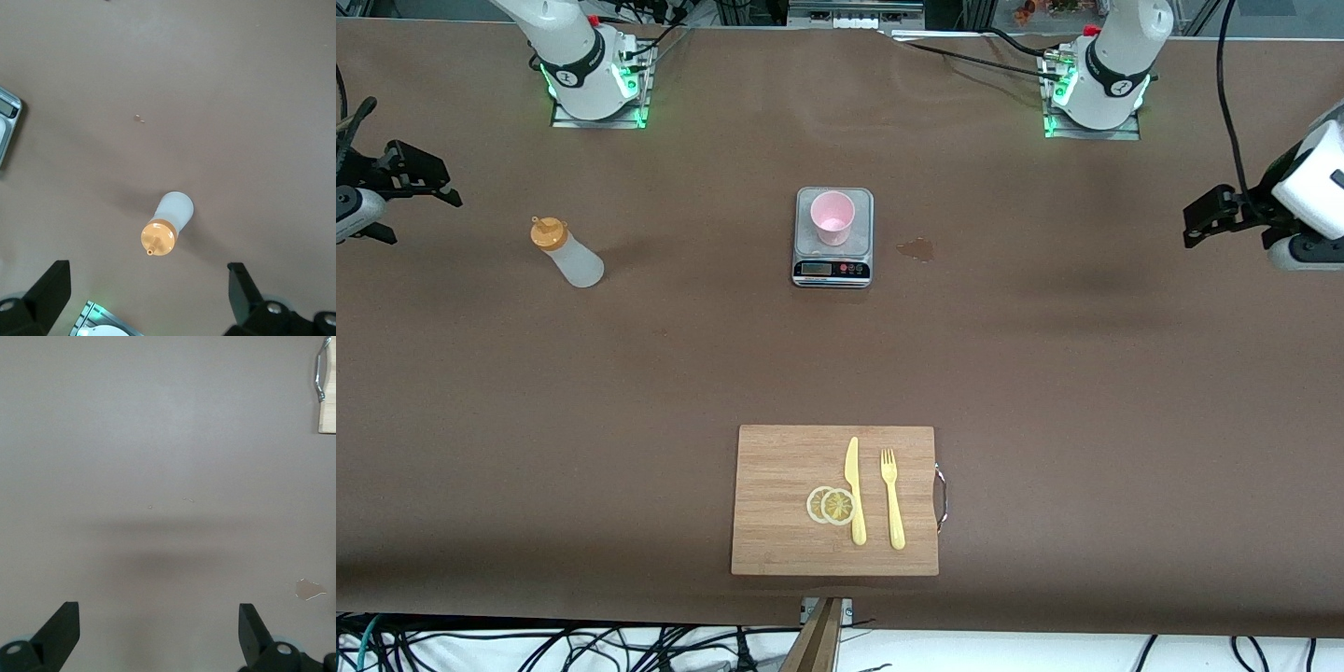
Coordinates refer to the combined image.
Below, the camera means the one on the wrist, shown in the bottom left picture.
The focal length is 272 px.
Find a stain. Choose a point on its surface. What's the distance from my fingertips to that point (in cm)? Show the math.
Where the fingertips would meet: at (160, 609), depth ≈ 16.4 cm
Stain: at (310, 589), depth ≈ 60.2 cm
Forward = object depth − fingertip depth = 60.2 − 16.4 = 43.8 cm
Right of the fingertips ≈ 30.8 cm
Down from the fingertips ≈ 12.2 cm
Total distance = √(forward² + right² + down²) = √(43.8² + 30.8² + 12.2²) = 54.9 cm
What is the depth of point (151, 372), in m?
0.521
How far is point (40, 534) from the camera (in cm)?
57.1
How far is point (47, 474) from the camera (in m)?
0.551
